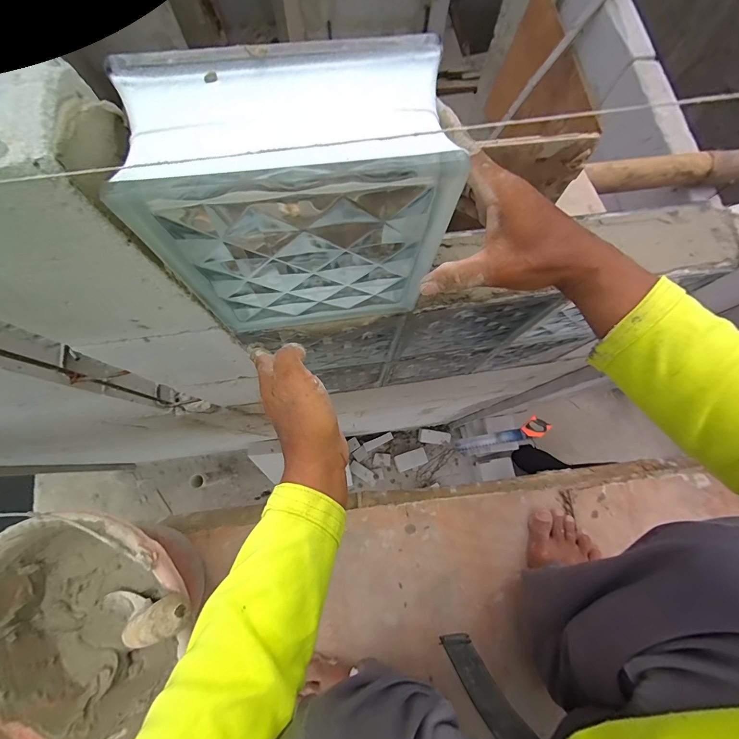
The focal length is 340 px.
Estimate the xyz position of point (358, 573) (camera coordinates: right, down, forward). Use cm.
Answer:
(-1.6, 29.9, 49.5)

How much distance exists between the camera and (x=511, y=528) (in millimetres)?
501

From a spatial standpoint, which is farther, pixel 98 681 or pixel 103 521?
pixel 98 681

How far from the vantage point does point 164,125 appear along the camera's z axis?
0.621ft

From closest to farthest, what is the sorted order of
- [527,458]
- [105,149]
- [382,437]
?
[105,149] → [527,458] → [382,437]

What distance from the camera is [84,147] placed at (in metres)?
0.165

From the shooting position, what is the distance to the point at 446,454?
7.893 feet

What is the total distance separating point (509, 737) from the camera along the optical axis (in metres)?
0.251

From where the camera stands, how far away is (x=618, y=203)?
1.116 meters

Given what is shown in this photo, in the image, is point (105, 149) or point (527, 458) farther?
point (527, 458)

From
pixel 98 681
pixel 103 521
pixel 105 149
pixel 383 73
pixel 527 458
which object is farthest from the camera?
pixel 527 458

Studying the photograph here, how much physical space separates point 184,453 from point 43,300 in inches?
99.82

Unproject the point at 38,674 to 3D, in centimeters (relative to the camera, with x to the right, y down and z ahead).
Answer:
(-38.2, 35.4, 38.9)

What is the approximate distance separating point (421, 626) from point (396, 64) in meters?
0.609

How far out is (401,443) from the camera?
8.102 ft

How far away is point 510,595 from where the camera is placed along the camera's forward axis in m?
0.488

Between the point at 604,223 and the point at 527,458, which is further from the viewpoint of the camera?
the point at 527,458

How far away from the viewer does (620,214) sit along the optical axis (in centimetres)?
39.7

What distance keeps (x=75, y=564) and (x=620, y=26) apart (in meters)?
1.896

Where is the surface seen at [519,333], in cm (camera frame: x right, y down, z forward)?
(22.4, -5.2, 51.7)

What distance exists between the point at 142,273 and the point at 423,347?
1.229 ft

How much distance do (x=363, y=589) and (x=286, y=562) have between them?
1.150 feet
